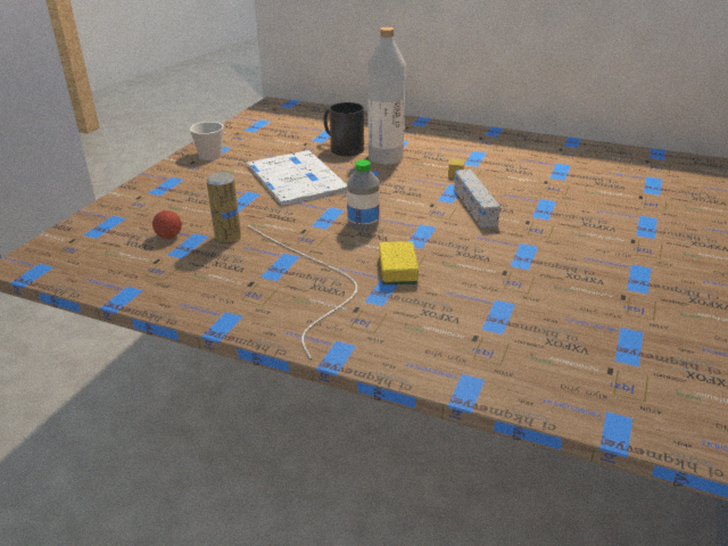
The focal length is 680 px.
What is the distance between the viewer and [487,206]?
136.7cm

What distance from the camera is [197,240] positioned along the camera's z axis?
4.451 ft

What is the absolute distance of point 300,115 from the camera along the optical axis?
6.416ft

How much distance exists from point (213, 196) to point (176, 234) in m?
0.13

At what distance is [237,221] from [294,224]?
12.9 centimetres

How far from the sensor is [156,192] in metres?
1.54

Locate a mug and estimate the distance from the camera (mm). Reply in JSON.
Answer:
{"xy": [346, 127], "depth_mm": 1663}

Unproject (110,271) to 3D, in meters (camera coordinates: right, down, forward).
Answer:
(-0.473, -0.003, 1.264)

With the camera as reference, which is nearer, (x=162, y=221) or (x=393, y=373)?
(x=393, y=373)

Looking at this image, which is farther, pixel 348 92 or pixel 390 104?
pixel 348 92

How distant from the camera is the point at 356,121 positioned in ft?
5.45

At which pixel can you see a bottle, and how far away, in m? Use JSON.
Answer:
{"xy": [363, 198], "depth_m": 1.343}

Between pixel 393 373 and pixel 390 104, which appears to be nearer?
pixel 393 373

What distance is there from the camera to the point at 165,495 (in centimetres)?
163.8

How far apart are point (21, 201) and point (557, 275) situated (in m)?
2.00

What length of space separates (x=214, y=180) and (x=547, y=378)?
2.305 feet

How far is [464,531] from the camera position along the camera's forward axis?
5.071 feet

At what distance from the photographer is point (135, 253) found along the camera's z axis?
1318 millimetres

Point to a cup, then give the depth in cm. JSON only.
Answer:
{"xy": [208, 140], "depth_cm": 165.4}

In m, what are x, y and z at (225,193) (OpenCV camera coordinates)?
(-0.263, -0.150, 1.285)

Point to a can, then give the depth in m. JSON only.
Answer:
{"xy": [224, 207], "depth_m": 1.298}
